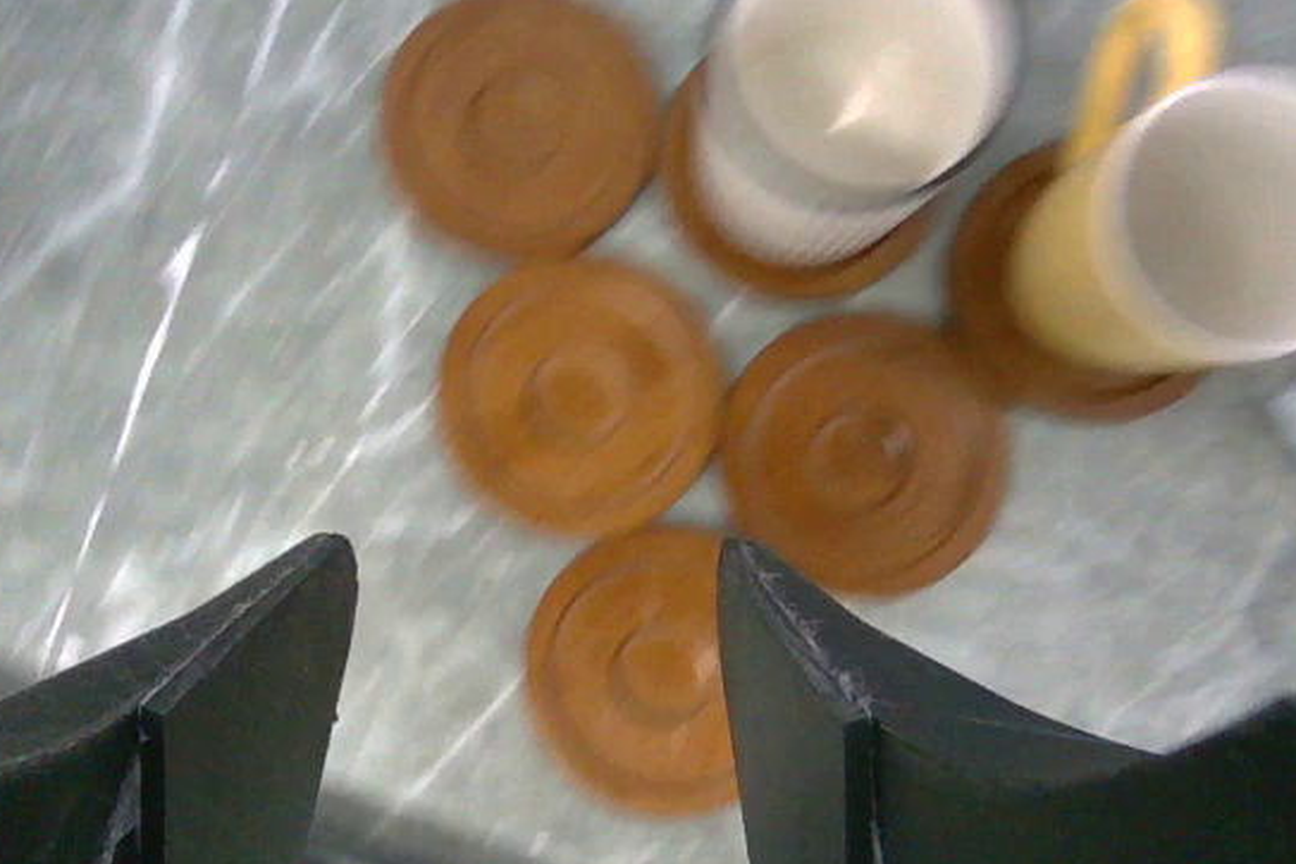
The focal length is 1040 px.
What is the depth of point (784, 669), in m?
0.100
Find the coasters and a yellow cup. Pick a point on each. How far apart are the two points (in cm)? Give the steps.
Coasters: at (578, 392), depth ≈ 40.1 cm
Yellow cup: at (1216, 220), depth ≈ 33.0 cm
Difference across the image ≈ 21.1 cm
Depth difference = 40.1 − 33.0 = 7.1 cm
Total distance = √(difference across the image² + depth difference²) = √(21.1² + 7.1²) = 22.3 cm
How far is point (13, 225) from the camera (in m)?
0.424
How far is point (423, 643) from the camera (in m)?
0.407
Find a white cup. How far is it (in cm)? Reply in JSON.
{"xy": [865, 65], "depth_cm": 31.3}
